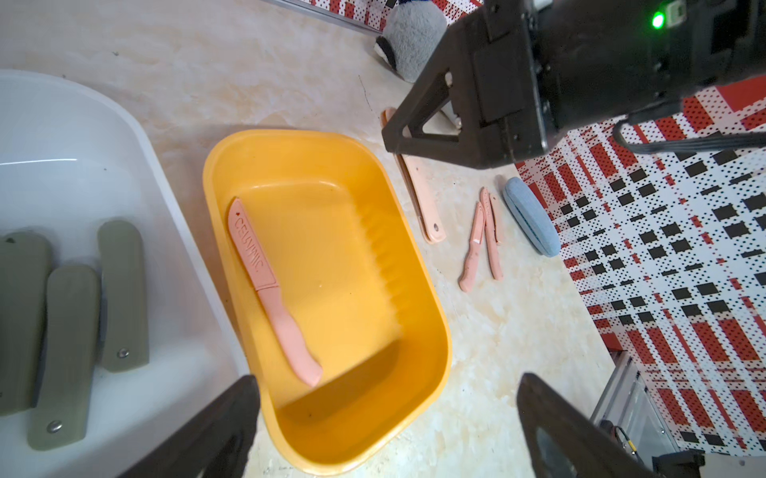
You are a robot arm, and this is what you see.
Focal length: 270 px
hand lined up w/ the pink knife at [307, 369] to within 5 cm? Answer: No
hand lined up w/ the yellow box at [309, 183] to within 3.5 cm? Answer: No
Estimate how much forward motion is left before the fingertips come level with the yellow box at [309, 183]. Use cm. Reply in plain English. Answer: The fingertips would draw level with the yellow box at [309, 183] after a forward move of 23.2 cm.
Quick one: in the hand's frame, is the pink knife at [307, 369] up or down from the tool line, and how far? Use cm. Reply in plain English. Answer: The TCP, moving up or down in gripper coordinates to center on the pink knife at [307, 369], needs to go 11.0 cm down.
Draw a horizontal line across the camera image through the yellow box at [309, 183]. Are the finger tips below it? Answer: Yes.
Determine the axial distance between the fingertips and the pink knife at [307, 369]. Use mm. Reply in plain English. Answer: The remaining forward travel before the fingers are even with the pink knife at [307, 369] is 94 mm.
